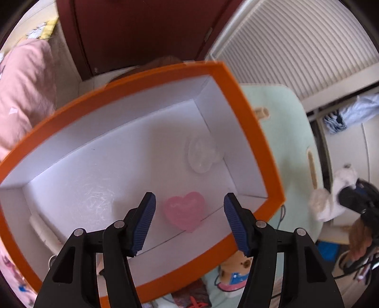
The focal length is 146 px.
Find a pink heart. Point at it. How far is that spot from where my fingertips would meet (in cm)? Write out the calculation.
Where the fingertips would meet: at (188, 196), depth ≈ 13.1 cm
Pink heart: at (186, 209), depth ≈ 13.3 cm
Ahead = object depth − fingertip depth = 13.3 − 13.1 = 0.2 cm
Right of the fingertips ≈ -0.2 cm
Down from the fingertips ≈ 1.4 cm
Distance = √(ahead² + right² + down²) = √(0.2² + (-0.2)² + 1.4²) = 1.4 cm
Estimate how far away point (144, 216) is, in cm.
8.6
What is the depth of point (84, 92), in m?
0.602
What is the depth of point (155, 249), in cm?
11.9
